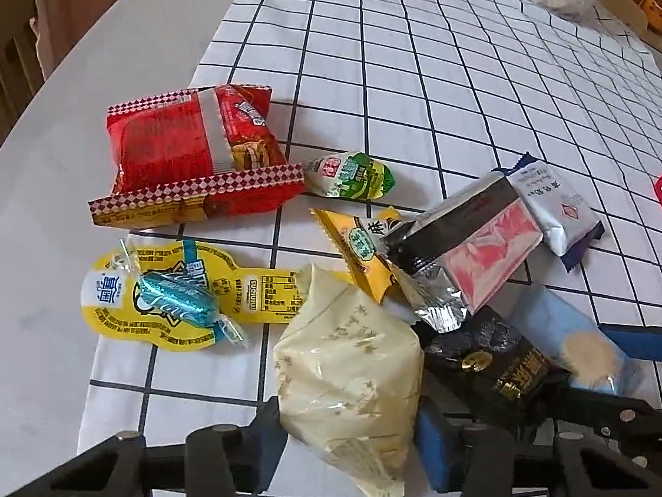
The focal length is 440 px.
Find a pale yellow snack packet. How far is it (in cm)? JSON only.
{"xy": [347, 374], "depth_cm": 13.1}
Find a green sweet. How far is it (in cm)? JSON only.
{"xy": [347, 174], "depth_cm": 22.6}
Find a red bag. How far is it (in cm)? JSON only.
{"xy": [194, 150], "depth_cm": 18.9}
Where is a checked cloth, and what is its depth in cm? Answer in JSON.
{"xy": [443, 73], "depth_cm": 33.4}
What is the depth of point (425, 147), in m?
0.276
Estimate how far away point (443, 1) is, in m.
0.431
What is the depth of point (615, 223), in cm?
29.2
